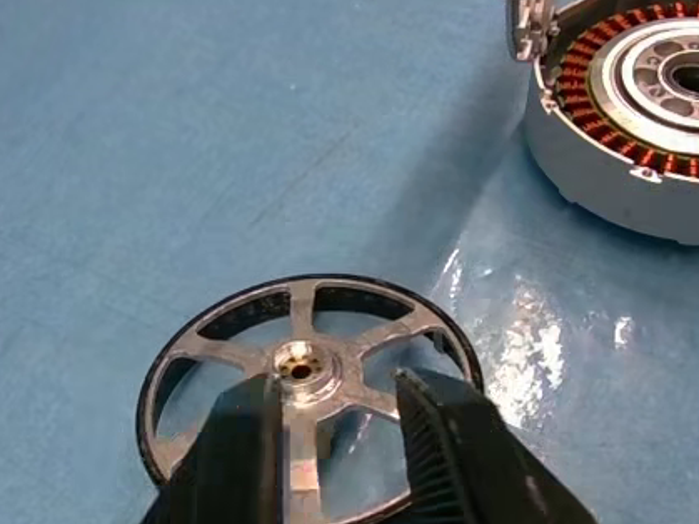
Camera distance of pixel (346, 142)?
9.5 inches or so.
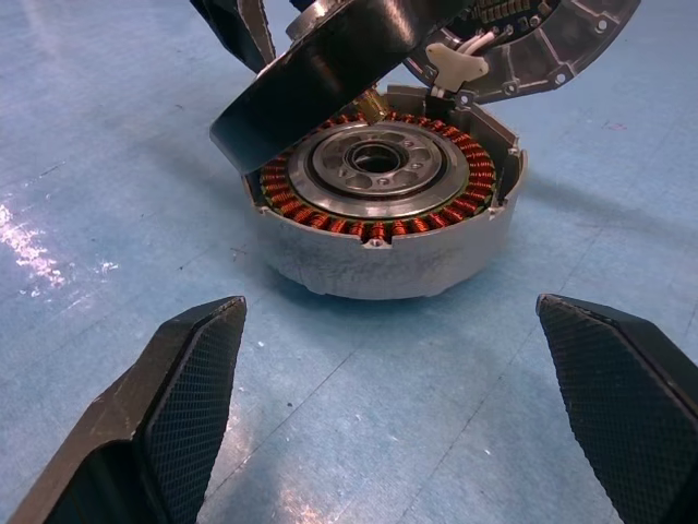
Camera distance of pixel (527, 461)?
4.2 inches or so.
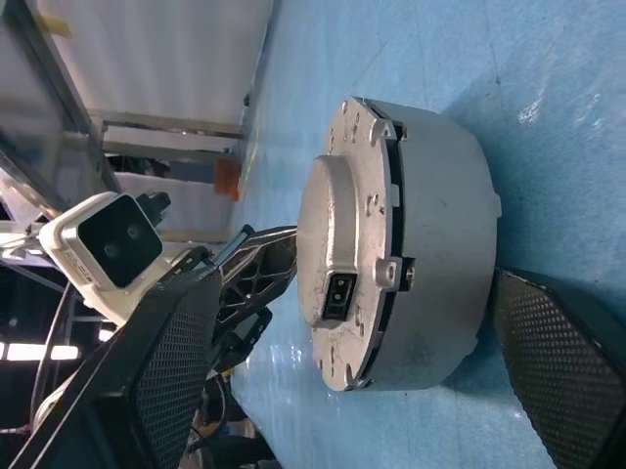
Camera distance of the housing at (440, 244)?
3.5 inches or so.
